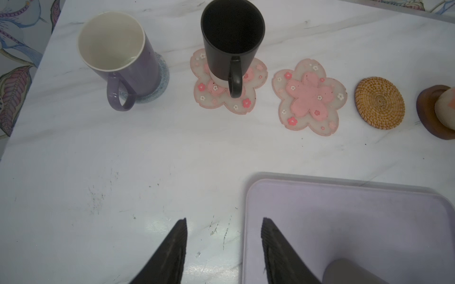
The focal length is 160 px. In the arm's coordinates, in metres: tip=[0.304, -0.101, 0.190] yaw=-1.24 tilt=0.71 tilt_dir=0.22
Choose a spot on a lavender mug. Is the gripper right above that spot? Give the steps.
Lavender mug: pixel (137, 66)
Where the gripper would land: (216, 196)
Error right in the image ≈ -0.110 m
Error up in the image ≈ 0.167 m
Image right, in the arm's axes = (cos(yaw), sin(yaw)) = (cos(-1.24), sin(-1.24)) = (0.325, -0.946)
Image up, in the arm's axes = (-sin(yaw), cos(yaw)) = (0.946, 0.325)
Move = error right × image right + error up × image up = -0.110 × (0.325, -0.946) + 0.167 × (0.946, 0.325) = (0.122, 0.158) m
New position = tip + move = (0.304, -0.101) + (0.122, 0.158) = (0.426, 0.057) m
Distance to move = √(0.122² + 0.158²) = 0.200 m
Lined up (within 0.02 m)? 0.200 ≥ 0.02, so no
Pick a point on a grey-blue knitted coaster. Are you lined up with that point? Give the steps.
Grey-blue knitted coaster: pixel (161, 83)
Where the gripper would land: (216, 196)
Error right in the image ≈ -0.102 m
Error up in the image ≈ 0.188 m
Image right, in the arm's axes = (cos(yaw), sin(yaw)) = (cos(-1.24), sin(-1.24)) = (0.325, -0.946)
Image up, in the arm's axes = (-sin(yaw), cos(yaw)) = (0.946, 0.325)
Move = error right × image right + error up × image up = -0.102 × (0.325, -0.946) + 0.188 × (0.946, 0.325) = (0.145, 0.158) m
New position = tip + move = (0.304, -0.101) + (0.145, 0.158) = (0.449, 0.057) m
Distance to move = √(0.145² + 0.158²) = 0.214 m
Lined up (within 0.02 m)? 0.214 ≥ 0.02, so no
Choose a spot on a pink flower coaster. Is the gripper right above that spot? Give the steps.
Pink flower coaster: pixel (204, 97)
Where the gripper would land: (216, 196)
Error right in the image ≈ -0.023 m
Error up in the image ≈ 0.167 m
Image right, in the arm's axes = (cos(yaw), sin(yaw)) = (cos(-1.24), sin(-1.24)) = (0.325, -0.946)
Image up, in the arm's axes = (-sin(yaw), cos(yaw)) = (0.946, 0.325)
Move = error right × image right + error up × image up = -0.023 × (0.325, -0.946) + 0.167 × (0.946, 0.325) = (0.151, 0.076) m
New position = tip + move = (0.304, -0.101) + (0.151, 0.076) = (0.455, -0.025) m
Distance to move = √(0.151² + 0.076²) = 0.169 m
Lined up (within 0.02 m)? 0.169 ≥ 0.02, so no
